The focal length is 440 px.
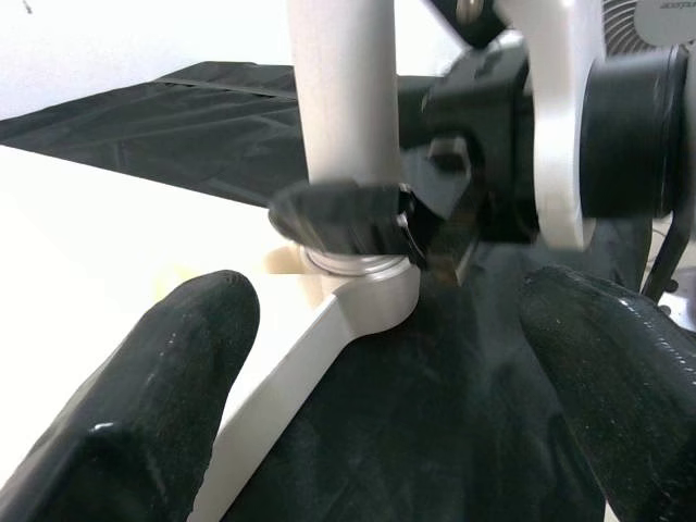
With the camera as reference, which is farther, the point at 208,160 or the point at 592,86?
the point at 208,160

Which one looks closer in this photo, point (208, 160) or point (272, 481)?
point (272, 481)

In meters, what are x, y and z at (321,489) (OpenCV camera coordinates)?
(-0.011, 0.082, 0.159)

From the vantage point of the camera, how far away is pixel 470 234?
0.152 m

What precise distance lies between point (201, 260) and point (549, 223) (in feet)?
0.587

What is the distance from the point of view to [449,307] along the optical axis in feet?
0.743

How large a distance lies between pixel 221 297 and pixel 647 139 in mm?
110

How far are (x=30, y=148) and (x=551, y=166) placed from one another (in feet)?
1.631

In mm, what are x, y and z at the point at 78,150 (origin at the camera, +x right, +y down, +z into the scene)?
(-261, -106, 424)

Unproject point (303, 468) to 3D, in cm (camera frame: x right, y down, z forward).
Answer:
(-1.8, 7.8, 16.6)

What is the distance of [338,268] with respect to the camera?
0.195m

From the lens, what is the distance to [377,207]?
155 mm

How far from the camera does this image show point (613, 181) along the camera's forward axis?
11.7 cm

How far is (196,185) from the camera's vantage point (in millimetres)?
343

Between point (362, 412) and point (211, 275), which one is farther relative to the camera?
point (362, 412)

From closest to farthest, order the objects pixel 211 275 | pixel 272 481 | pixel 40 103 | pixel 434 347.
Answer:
pixel 211 275 → pixel 272 481 → pixel 434 347 → pixel 40 103

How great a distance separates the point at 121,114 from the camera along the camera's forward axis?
50.1 centimetres

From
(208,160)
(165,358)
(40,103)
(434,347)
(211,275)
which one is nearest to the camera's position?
(165,358)

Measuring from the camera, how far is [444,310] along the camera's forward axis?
8.84 inches

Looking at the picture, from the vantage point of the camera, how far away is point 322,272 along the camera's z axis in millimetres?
200

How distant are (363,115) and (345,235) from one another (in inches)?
1.83

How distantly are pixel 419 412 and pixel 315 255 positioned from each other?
80 mm

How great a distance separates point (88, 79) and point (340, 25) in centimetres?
53.8
